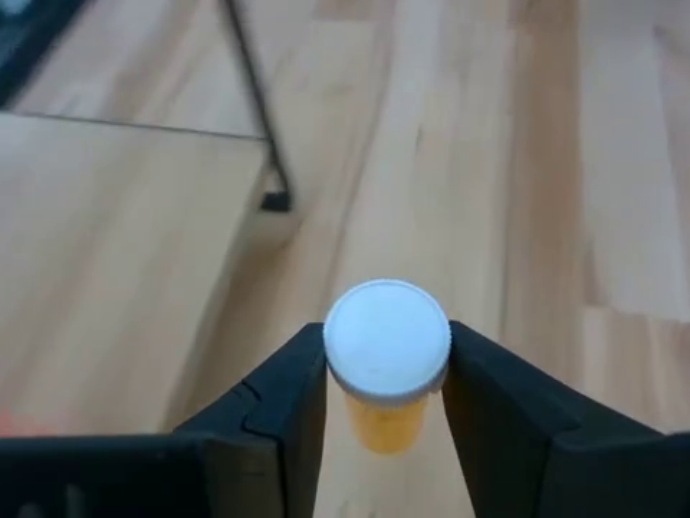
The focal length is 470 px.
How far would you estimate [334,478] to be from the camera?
182 mm

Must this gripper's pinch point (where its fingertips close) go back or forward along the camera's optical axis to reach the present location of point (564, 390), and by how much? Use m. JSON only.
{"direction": "back", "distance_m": 0.038}

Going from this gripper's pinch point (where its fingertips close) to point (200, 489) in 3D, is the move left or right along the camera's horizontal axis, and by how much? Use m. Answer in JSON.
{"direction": "left", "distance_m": 0.020}

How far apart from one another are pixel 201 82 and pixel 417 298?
26.0cm

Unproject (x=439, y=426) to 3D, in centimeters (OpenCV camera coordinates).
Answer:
(3.8, 6.8, 18.9)

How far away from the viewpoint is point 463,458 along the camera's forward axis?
0.289 ft

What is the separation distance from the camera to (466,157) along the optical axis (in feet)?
0.830

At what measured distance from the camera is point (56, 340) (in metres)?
0.170

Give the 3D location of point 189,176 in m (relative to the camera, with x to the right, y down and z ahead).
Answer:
(-0.068, -0.036, 0.203)

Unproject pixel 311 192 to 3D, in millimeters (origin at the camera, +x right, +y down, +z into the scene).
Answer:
(-18, -36, 251)

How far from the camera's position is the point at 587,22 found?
29.6 cm

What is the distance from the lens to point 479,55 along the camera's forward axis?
0.953ft

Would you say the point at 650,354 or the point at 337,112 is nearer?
the point at 650,354

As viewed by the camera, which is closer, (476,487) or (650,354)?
(476,487)

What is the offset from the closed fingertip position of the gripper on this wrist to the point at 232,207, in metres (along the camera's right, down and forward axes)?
(-0.055, -0.041, 0.084)

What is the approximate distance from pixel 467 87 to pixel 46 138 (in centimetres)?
23.0

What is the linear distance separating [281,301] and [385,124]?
0.399 feet

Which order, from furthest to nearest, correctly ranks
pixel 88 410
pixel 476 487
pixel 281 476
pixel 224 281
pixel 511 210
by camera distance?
pixel 511 210 → pixel 224 281 → pixel 88 410 → pixel 476 487 → pixel 281 476

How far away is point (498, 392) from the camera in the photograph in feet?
0.236

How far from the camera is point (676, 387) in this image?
7.39 inches

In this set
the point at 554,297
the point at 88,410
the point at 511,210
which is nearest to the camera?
the point at 88,410

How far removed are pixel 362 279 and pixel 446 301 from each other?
4.0cm

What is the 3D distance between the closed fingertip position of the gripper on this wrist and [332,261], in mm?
122

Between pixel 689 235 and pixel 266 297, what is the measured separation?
0.202 m

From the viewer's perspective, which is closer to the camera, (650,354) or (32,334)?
(32,334)

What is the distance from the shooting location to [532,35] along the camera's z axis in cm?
29.5

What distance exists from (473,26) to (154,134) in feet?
0.703
